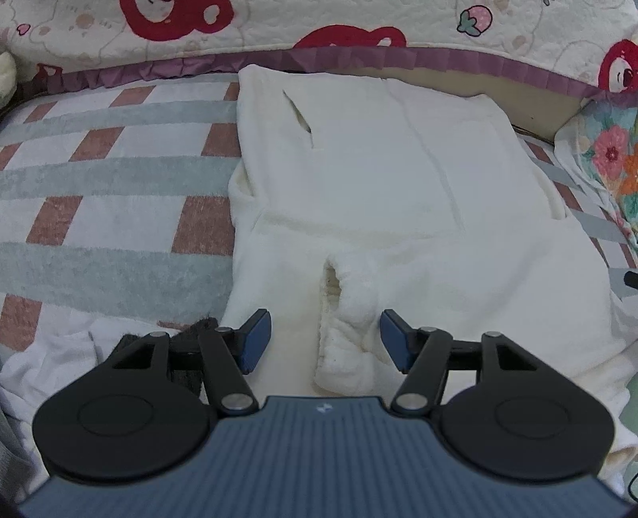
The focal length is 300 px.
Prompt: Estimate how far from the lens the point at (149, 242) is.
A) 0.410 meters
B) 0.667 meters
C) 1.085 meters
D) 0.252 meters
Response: D

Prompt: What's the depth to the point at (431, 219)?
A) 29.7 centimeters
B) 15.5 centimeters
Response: A

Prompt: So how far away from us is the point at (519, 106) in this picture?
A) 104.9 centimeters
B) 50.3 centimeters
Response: B

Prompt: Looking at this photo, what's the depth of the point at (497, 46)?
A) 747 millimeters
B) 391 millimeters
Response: B

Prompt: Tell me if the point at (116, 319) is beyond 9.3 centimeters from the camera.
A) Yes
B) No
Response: A

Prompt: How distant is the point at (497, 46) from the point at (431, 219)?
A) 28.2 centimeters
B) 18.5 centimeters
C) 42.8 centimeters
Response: C

